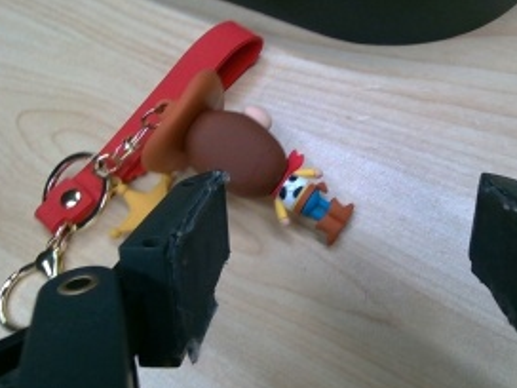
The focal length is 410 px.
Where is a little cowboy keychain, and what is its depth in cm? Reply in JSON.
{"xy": [227, 50], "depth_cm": 16.0}
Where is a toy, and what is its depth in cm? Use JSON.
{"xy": [206, 137], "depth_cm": 13.2}
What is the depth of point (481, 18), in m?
0.169
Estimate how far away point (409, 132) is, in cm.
15.6
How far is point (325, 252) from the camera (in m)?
0.140
